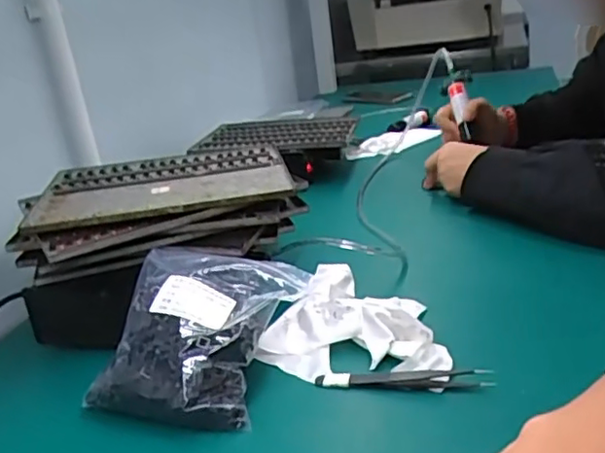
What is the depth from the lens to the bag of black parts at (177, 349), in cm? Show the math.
Edges: (83, 406), (310, 276)
Actual span across the line of sight ~ 21.0 cm
Span in pixels = sqrt((310 - 83)**2 + (406 - 276)**2) = 262 px
Focal length ~ 610 px
Depth = focal length * actual span / span in pixels = 610 * 21.0 / 262 = 48.9 cm
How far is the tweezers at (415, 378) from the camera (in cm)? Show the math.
Edges: (315, 385), (492, 382)
Actual span across the line of sight ~ 12.9 cm
Span in pixels = sqrt((492 - 315)**2 + (385 - 382)**2) = 177 px
Depth = focal length * actual span / span in pixels = 610 * 12.9 / 177 = 44.5 cm
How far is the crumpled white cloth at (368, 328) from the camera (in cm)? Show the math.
Edges: (256, 349), (432, 332)
Actual span across the line of sight ~ 15.7 cm
Span in pixels = sqrt((432 - 256)**2 + (349 - 332)**2) = 177 px
Depth = focal length * actual span / span in pixels = 610 * 15.7 / 177 = 54.1 cm
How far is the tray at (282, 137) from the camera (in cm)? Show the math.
Edges: (203, 137), (353, 134)
Actual span across the line of sight ~ 24.5 cm
Span in pixels = sqrt((353 - 203)**2 + (137 - 134)**2) = 150 px
Depth = focal length * actual span / span in pixels = 610 * 24.5 / 150 = 99.6 cm
